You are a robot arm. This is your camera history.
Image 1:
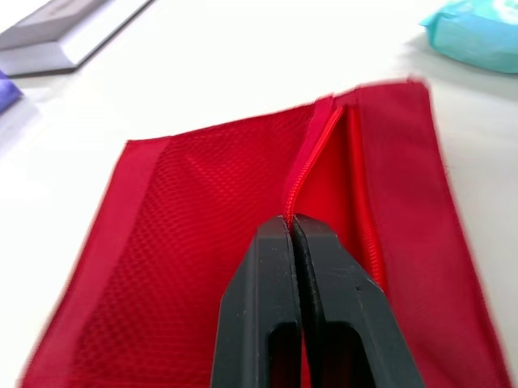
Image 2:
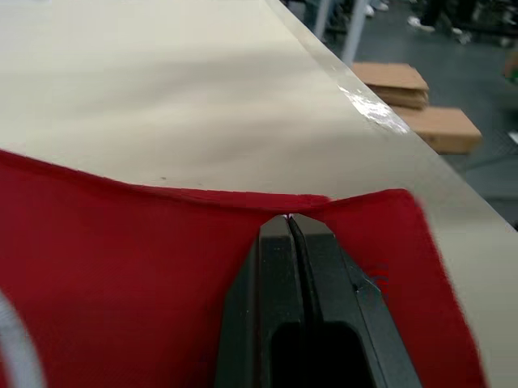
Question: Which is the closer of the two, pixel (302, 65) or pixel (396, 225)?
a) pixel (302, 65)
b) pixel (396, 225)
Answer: b

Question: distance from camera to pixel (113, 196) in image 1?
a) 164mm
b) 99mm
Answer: a

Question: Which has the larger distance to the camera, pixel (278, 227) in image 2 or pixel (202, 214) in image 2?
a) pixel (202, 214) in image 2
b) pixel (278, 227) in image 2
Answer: a

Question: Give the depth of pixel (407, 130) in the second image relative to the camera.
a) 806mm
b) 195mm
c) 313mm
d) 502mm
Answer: b

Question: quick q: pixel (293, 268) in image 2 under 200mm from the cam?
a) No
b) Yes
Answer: b

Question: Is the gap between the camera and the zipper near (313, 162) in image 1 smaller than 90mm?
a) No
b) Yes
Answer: a

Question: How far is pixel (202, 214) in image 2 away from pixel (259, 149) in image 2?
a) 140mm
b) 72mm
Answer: b

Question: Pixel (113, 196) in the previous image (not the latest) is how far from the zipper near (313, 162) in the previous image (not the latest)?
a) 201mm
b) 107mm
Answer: b

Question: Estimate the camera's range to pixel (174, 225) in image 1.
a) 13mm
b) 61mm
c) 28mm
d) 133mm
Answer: d

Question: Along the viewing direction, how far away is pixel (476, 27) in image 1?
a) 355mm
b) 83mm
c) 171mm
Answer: c

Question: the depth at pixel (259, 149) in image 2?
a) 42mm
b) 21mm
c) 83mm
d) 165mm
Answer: d

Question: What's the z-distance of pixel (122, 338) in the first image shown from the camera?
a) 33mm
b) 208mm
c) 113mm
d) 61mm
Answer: c

